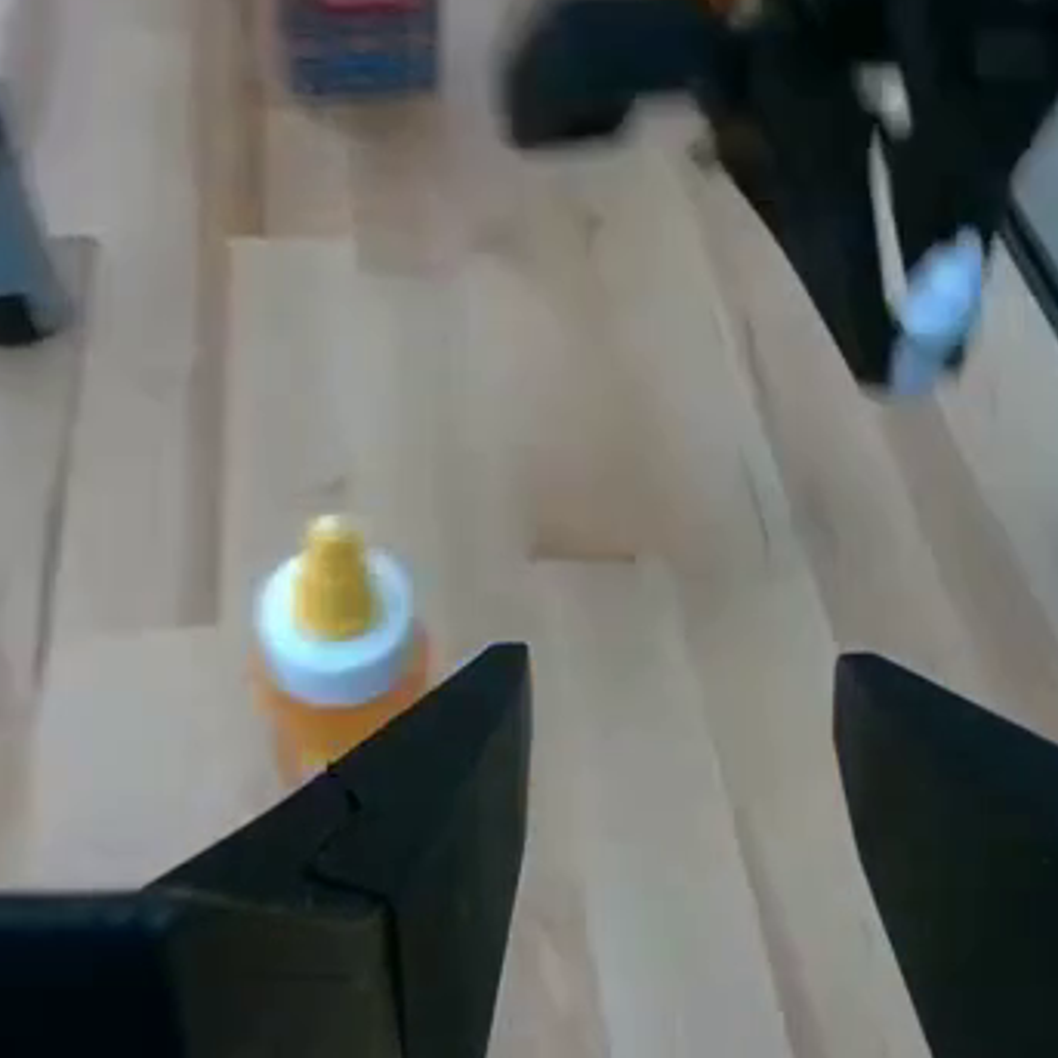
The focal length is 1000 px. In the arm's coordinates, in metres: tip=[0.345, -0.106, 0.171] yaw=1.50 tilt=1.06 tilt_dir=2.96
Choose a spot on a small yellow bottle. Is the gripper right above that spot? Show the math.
Small yellow bottle: at (334, 646)
Going straight down, the gripper lands at: (506, 1033)
Error right in the image: about -0.045 m
Error up in the image: about 0.038 m
Image right, in the arm's axes = (cos(yaw), sin(yaw)) = (cos(1.50), sin(1.50)) = (0.071, 0.997)
Image up, in the arm's axes = (-sin(yaw), cos(yaw)) = (-0.997, 0.071)
Move = error right * image right + error up * image up = -0.045 * (0.071, 0.997) + 0.038 * (-0.997, 0.071) = (-0.041, -0.042) m
Goal = tip + move = (0.345, -0.106) + (-0.041, -0.042) = (0.304, -0.148) m
Length of the move = sqrt((-0.041)^2 + (-0.042)^2) = 0.059 m
Lined up (within 0.02 m)? 0.059 >= 0.02, so no
